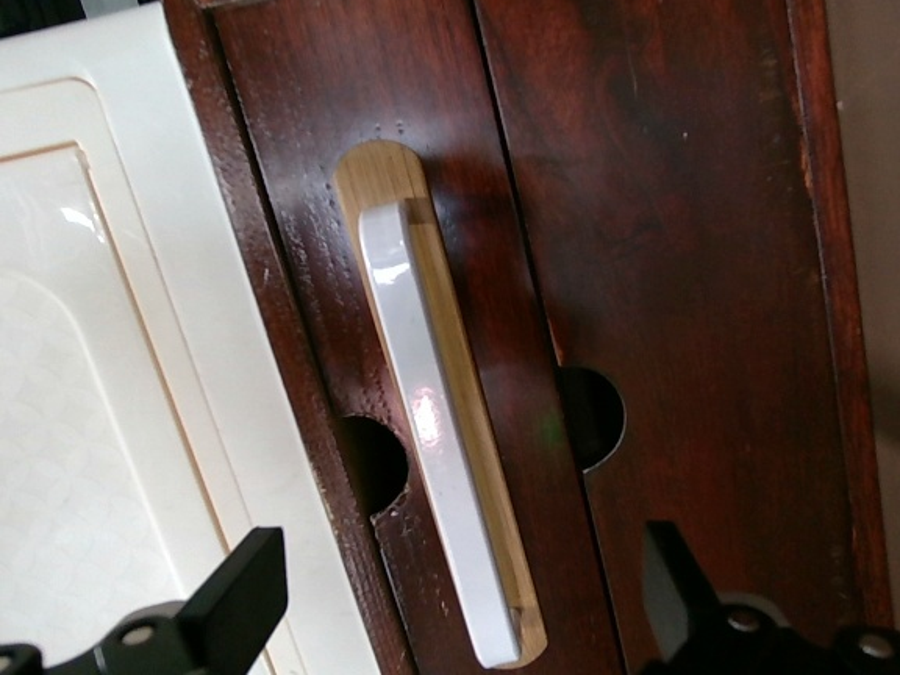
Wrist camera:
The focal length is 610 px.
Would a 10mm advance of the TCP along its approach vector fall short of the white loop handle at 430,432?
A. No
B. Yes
B.
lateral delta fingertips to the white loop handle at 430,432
1.1cm to the left
